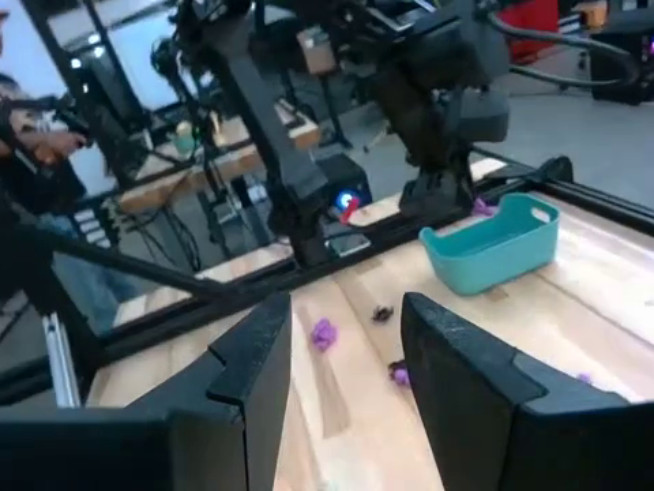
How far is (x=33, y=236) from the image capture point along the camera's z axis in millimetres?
547

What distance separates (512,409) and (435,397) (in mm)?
26

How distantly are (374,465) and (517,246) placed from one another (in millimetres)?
286

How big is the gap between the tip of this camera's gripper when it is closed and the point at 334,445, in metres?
0.336

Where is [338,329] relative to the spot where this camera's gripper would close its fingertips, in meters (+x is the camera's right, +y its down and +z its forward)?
(0.006, 0.085, 0.441)

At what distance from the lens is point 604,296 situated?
463 millimetres

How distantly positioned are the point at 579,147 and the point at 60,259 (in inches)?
117.42

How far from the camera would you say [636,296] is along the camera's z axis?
1.474 ft

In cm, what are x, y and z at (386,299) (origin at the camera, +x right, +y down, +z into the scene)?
(7.6, 6.9, 57.5)

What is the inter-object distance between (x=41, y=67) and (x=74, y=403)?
192.9 centimetres

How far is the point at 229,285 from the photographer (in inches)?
25.72

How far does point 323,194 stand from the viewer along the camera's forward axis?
2.095 ft

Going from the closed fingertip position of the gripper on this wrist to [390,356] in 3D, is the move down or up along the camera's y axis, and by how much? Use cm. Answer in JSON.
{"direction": "down", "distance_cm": 10.2}

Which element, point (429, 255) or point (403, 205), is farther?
point (429, 255)

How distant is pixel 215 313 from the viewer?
0.652 meters

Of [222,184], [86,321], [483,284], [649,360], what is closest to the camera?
[649,360]

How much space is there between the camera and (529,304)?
0.486 meters

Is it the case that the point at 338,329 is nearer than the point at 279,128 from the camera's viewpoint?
Yes

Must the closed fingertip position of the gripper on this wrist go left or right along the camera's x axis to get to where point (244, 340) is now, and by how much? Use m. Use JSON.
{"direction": "left", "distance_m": 0.022}

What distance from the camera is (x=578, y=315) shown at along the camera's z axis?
0.451 metres

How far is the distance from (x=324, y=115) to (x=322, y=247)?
3.853 meters

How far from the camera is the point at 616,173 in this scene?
2378 millimetres

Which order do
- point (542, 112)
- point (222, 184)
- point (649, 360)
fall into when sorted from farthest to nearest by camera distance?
point (542, 112)
point (222, 184)
point (649, 360)

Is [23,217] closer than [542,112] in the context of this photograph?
Yes

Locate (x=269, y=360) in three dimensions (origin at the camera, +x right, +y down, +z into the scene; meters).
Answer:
(-0.010, 0.019, 0.073)

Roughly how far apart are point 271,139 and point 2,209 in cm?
34.2

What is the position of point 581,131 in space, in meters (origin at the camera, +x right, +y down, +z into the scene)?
(1.696, -0.761, 2.989)
